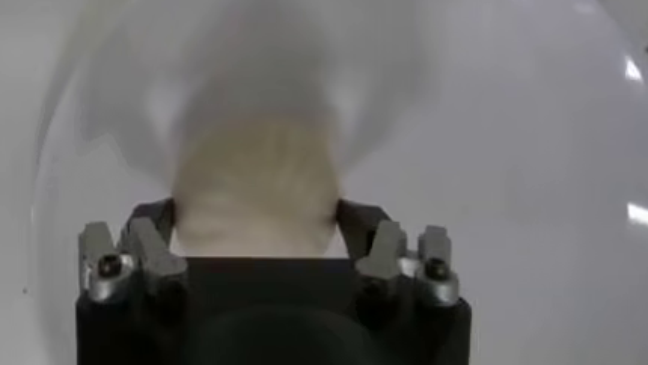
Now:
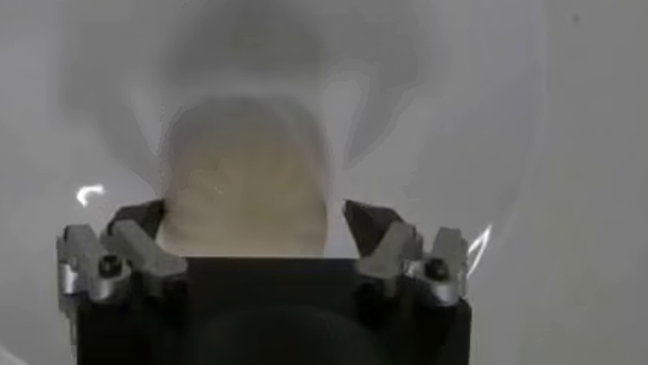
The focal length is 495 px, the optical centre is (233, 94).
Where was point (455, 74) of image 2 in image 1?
[591, 234]
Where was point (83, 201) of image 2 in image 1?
hidden
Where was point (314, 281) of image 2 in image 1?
on the gripper
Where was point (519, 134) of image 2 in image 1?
out of view
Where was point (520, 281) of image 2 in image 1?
out of view
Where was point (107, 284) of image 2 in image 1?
on the gripper
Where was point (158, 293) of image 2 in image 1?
on the gripper
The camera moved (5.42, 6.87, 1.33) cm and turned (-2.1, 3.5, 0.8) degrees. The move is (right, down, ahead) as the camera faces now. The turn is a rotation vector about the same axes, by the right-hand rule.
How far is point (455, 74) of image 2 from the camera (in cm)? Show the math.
In image 1: (591, 234)
Lens distortion: small
Corrected for the turn = (591, 234) rotated by (2.1, -3.5, -0.8) degrees = (546, 205)
Shift in y = 205 − 74 = 131 px
Pixels from centre = 205 − 94 = 111 px
Depth = (focal length × move down − pixels from centre × move ahead) ÷ shift = (495 × 6.87 − 111 × 1.33) ÷ 131 = (3400.65 − 147.63) ÷ 131 = 3253.02 ÷ 131 = 24.8 cm
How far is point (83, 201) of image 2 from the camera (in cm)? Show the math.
In image 1: hidden, so can't triangulate
Depth by eye ≈ 23.2 cm
